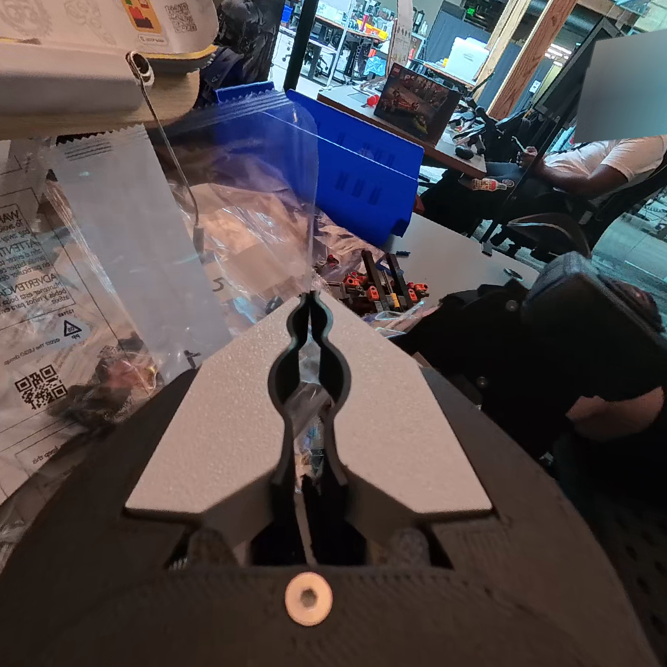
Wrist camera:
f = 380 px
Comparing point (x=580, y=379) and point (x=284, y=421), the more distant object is point (x=580, y=379).
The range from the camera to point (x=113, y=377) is 22.5 centimeters.
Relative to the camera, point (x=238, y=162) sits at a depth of 42.7 centimeters.
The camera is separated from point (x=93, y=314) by 24.7 centimeters.
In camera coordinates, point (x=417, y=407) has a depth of 8.5 centimeters.
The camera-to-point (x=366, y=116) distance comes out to 156.3 centimeters.
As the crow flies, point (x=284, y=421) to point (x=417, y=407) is 2.9 centimeters.
